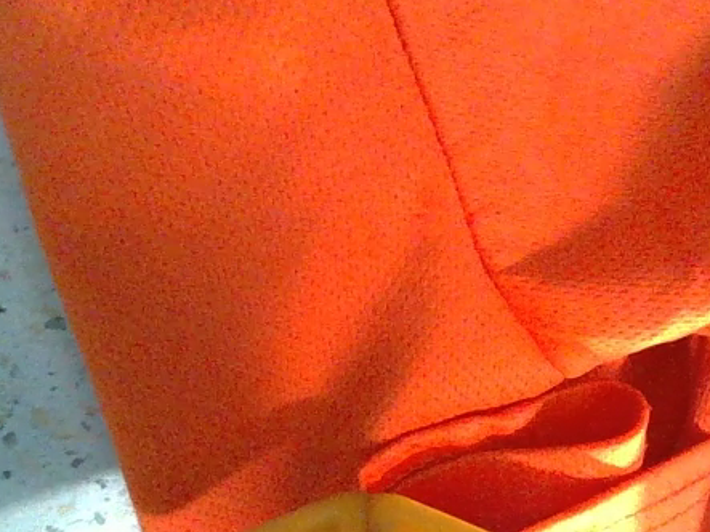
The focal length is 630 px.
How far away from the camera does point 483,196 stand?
0.103 meters

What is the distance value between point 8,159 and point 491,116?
73 mm

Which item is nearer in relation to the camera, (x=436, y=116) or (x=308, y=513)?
(x=308, y=513)

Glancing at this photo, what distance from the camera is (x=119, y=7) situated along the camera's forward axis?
8.5 centimetres

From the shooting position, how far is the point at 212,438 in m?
0.098

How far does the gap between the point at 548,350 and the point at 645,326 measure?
0.016 metres

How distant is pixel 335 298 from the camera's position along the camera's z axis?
0.329 ft

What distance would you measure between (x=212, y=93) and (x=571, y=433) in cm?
8.4

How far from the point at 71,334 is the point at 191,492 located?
0.031m

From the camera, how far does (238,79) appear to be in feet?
0.301

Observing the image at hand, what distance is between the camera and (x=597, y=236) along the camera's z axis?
103 mm

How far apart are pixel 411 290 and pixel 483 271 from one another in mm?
13

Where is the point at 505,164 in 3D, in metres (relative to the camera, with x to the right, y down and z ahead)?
(0.025, -0.017, 0.103)

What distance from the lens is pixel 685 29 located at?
109 millimetres

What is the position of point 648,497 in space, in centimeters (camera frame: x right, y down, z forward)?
(5.5, 4.3, 11.3)

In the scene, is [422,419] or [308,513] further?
[422,419]

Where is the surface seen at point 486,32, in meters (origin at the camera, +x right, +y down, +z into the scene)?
(0.021, -0.037, 0.101)

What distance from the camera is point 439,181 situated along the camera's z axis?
102 millimetres

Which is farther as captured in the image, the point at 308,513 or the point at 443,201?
the point at 443,201

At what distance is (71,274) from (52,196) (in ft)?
0.037

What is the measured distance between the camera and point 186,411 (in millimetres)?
96
